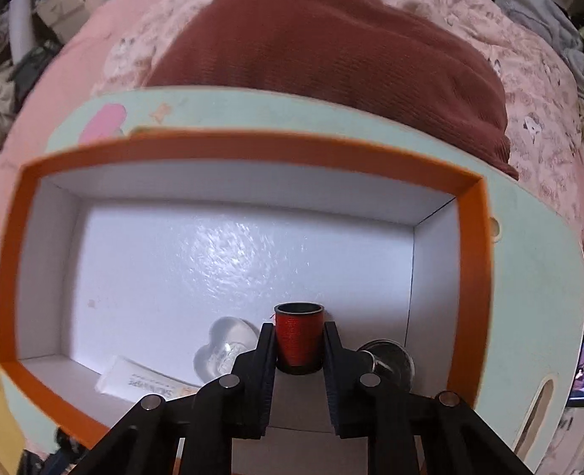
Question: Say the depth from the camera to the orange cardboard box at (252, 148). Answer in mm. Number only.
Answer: 91

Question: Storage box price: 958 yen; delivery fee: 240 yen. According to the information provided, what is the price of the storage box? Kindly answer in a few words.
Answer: 958 yen

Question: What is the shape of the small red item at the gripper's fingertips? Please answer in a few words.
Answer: Roughly cylindrical

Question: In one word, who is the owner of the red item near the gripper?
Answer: Unknown

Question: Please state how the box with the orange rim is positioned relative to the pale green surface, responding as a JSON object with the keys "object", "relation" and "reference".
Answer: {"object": "box with the orange rim", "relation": "on", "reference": "pale green surface"}

